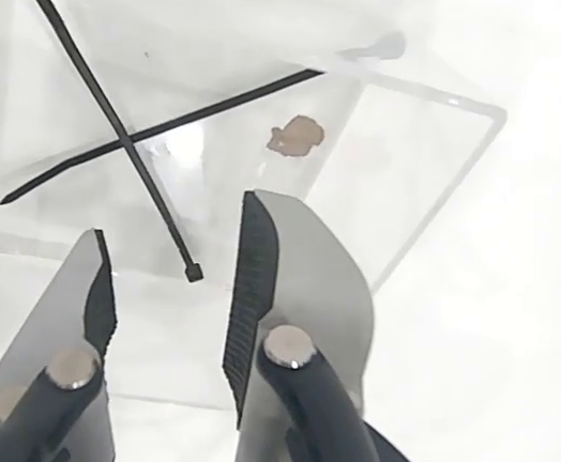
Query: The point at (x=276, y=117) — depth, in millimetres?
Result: 135 mm
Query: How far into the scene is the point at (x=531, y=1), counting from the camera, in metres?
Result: 0.127 m
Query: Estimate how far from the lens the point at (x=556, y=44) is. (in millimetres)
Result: 136 mm
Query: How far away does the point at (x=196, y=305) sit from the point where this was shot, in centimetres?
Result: 17.6 cm
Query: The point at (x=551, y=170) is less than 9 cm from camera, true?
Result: no
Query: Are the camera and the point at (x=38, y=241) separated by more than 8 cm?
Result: yes
